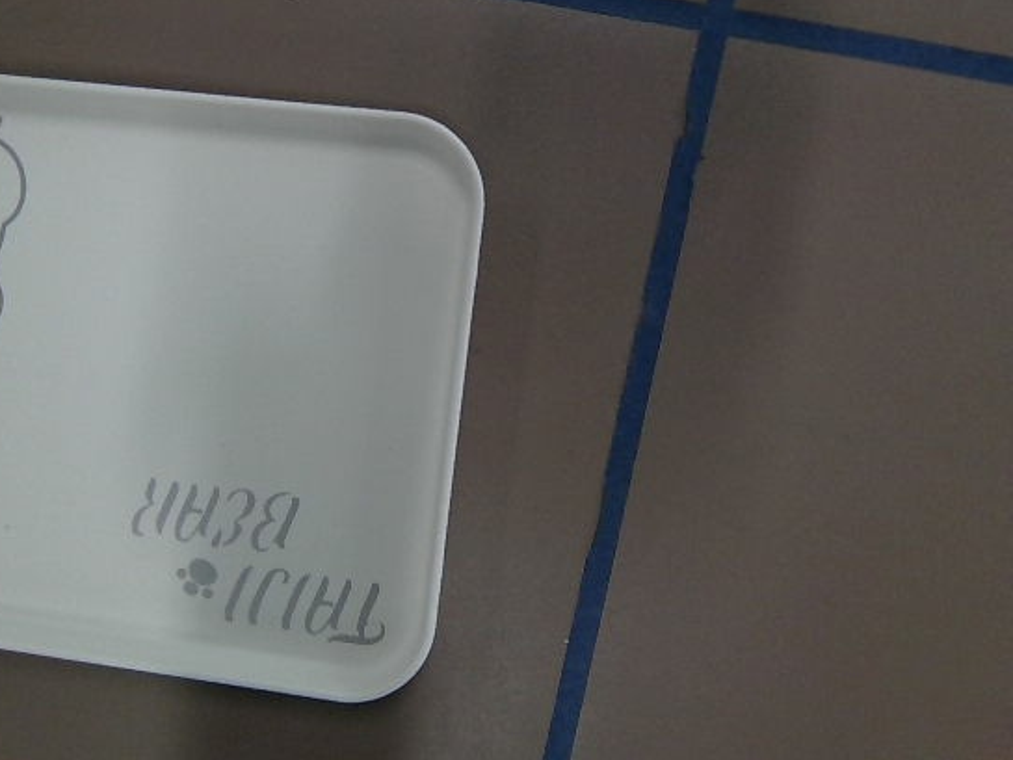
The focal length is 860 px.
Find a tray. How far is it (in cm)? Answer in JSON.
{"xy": [147, 331], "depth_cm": 33.8}
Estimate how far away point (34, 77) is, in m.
0.341
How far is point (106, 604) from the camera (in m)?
0.341
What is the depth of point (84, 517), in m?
0.341
